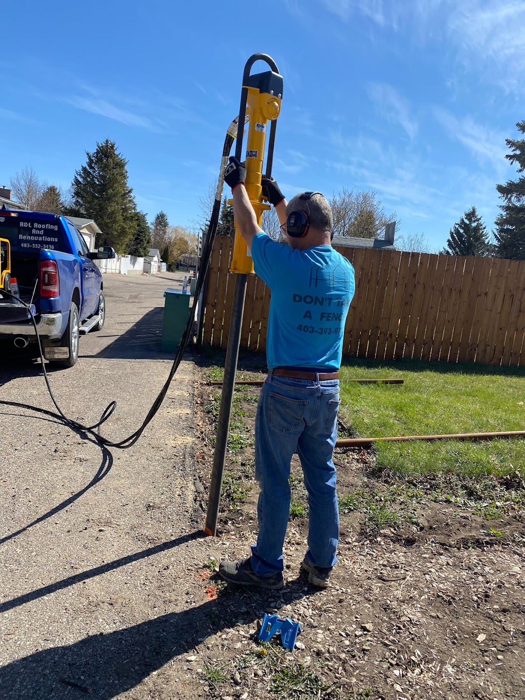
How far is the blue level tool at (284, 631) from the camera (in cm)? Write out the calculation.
Edge pixels: (262, 620), (300, 631)
Actual span parallel to the image plane ≈ 19.2 cm
Apparent span = √((300 - 262)² + (631 - 620)²) = 40 px
Focal length ≈ 490 px
Depth = focal length · actual span / apparent span = 490 · 19.2 / 40 = 235.2 cm
